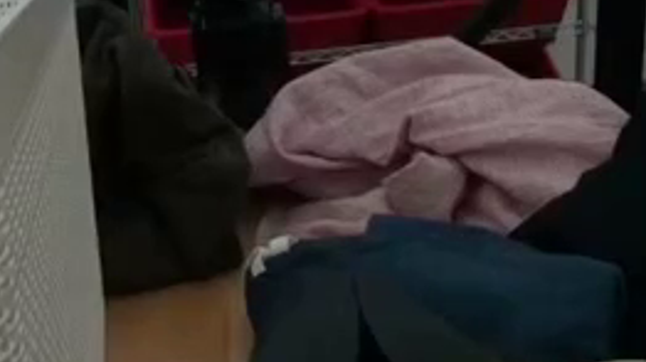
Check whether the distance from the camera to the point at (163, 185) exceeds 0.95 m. No
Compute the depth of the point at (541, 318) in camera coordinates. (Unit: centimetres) 31.2
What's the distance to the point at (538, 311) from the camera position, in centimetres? 31.4
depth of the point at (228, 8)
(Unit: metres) 0.697
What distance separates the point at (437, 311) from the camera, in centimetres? 32.3
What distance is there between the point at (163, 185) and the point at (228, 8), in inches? 9.2
